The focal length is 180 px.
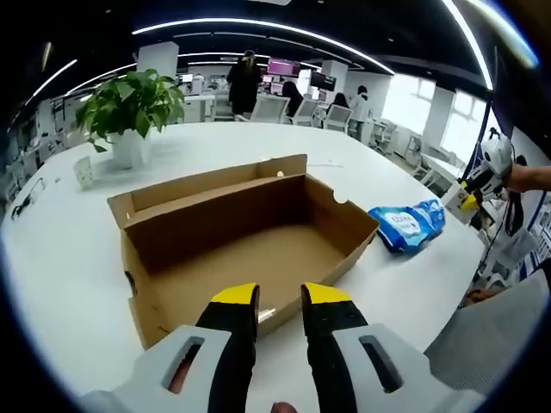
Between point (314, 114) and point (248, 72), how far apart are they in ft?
4.224

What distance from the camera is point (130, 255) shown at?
0.133 metres

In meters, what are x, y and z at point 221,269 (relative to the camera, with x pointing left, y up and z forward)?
(0.083, -0.089, 0.230)

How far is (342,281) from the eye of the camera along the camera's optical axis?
0.795 ft

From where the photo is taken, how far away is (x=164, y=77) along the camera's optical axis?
364 millimetres

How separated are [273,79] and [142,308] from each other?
381.4 cm

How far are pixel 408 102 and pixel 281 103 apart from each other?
4241mm

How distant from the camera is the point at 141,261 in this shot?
0.568 feet

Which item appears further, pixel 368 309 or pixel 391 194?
pixel 391 194

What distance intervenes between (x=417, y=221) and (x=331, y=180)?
0.886 feet

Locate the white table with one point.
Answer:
[69, 258]

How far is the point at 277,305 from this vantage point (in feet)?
0.661

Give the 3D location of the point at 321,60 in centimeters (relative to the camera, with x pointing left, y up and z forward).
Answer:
(-143.9, 525.2, 496.0)

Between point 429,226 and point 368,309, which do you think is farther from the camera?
point 429,226

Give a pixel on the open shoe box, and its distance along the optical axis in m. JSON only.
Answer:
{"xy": [246, 237], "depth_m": 0.286}

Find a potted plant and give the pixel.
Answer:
(128, 107)

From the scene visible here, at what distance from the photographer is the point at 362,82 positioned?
15.642 feet

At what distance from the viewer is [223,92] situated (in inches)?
96.13

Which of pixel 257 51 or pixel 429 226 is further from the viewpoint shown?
pixel 257 51

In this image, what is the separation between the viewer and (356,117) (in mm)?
3031
